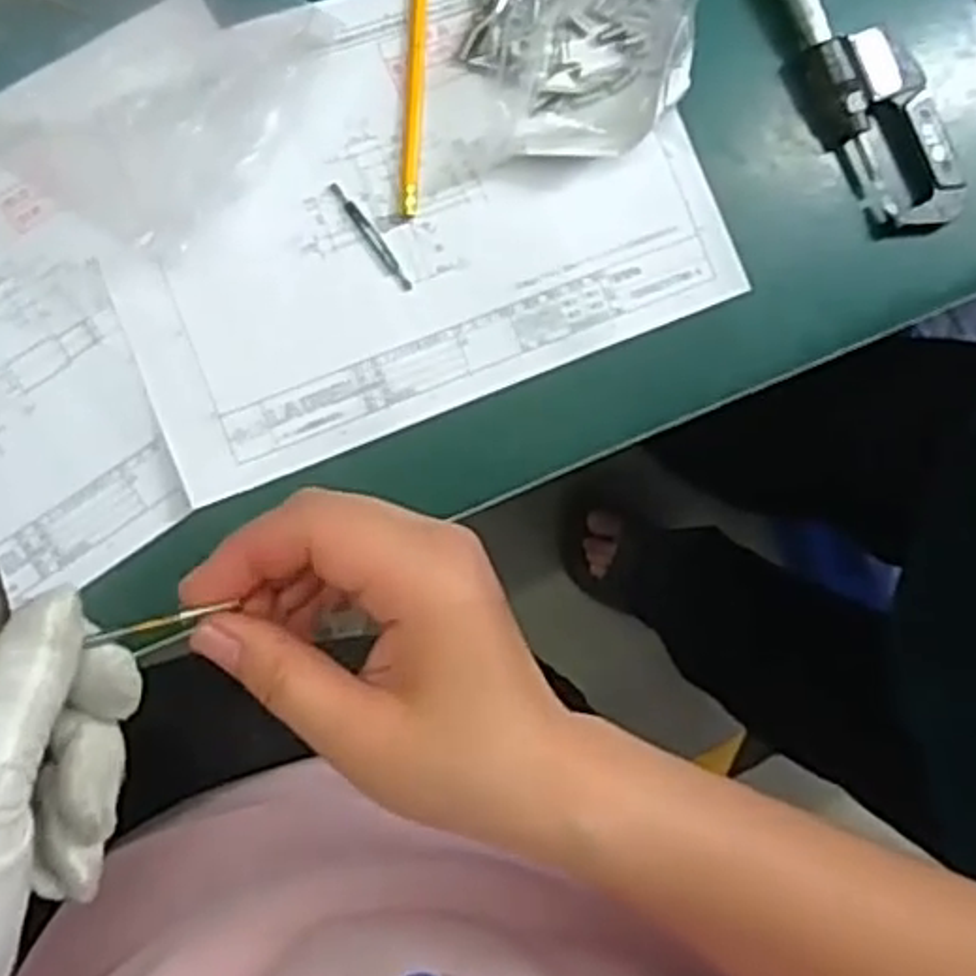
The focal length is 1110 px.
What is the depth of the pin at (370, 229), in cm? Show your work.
Endpoints: (332, 182), (411, 288)
Physical size: about 6.4 cm
Size in pixels = sqrt((411 - 332)^2 + (288 - 182)^2) = 132 px
Distance from the camera = focal length * physical size / size in pixels = 1110 * 6.4 / 132 = 53.8 cm
